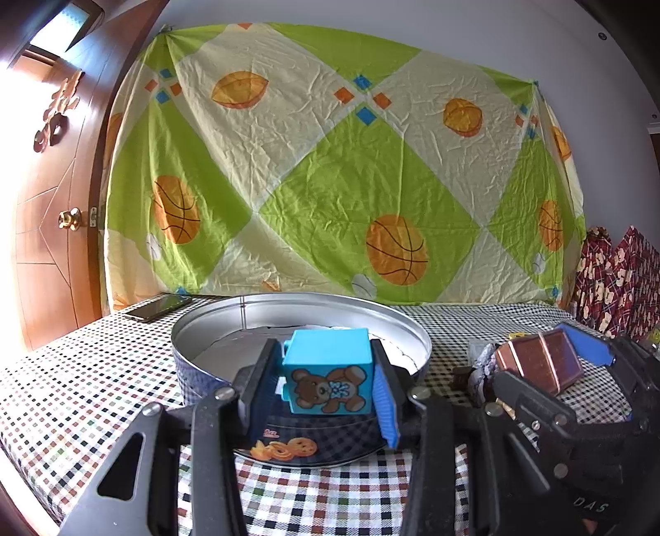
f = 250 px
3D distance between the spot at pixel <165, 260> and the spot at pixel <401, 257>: 55.2 cm.
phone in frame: Y.
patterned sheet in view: Y.
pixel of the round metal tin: <301, 298>
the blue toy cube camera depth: 10.7 cm.
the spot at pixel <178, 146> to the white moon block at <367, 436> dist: No white moon block in view.
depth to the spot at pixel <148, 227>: 49.8 cm.
